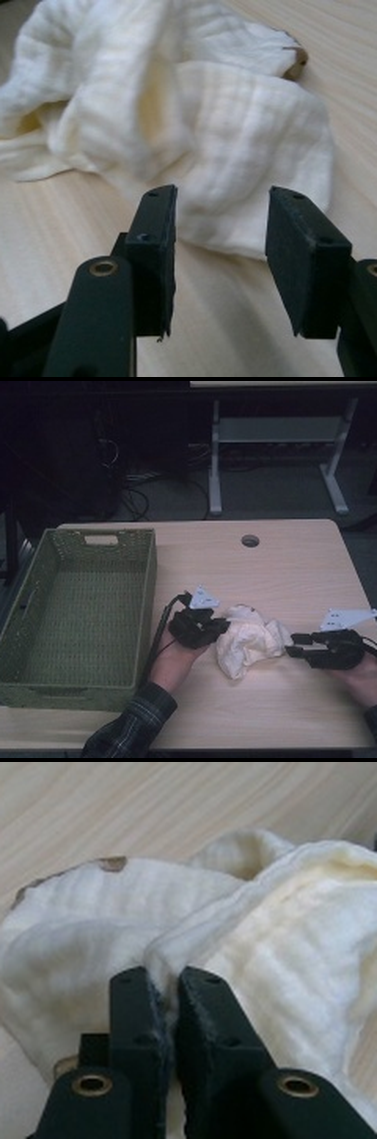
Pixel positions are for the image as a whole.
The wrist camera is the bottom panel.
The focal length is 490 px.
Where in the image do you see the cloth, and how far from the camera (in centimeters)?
[319,933], 12.7 centimeters

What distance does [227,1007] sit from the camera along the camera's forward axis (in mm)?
91

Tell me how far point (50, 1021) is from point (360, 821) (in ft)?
0.71

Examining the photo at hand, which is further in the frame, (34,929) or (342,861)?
(34,929)

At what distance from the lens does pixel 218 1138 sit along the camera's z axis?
79mm

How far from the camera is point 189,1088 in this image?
89 millimetres

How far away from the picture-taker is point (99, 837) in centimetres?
23.9

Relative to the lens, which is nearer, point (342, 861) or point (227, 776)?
point (342, 861)

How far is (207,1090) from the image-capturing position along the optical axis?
0.08 metres

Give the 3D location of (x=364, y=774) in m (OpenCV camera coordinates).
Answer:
(0.106, -0.107, 0.321)

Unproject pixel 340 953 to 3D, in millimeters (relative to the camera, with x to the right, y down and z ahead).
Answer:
(37, 1, 127)

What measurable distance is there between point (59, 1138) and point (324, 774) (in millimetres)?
300

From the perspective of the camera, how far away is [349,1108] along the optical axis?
0.226ft

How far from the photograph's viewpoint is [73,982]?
14.9 centimetres

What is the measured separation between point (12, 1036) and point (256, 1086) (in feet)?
0.39

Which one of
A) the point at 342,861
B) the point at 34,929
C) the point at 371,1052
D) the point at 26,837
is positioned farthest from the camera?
the point at 26,837

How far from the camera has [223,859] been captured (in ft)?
0.66
